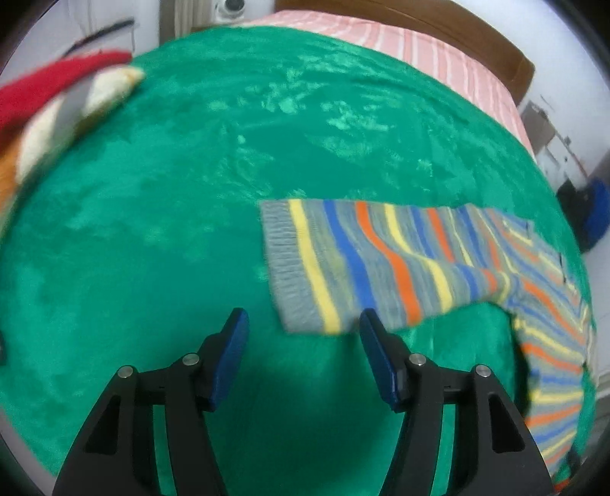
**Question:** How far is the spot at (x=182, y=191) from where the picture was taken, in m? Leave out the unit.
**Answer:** 0.142

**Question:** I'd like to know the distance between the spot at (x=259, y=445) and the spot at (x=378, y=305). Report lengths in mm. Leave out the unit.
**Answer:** 99

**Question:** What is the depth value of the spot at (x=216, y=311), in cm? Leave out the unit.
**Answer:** 11.2

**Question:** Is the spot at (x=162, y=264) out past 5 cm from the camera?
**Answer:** Yep

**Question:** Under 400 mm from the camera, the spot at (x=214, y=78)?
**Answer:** Yep

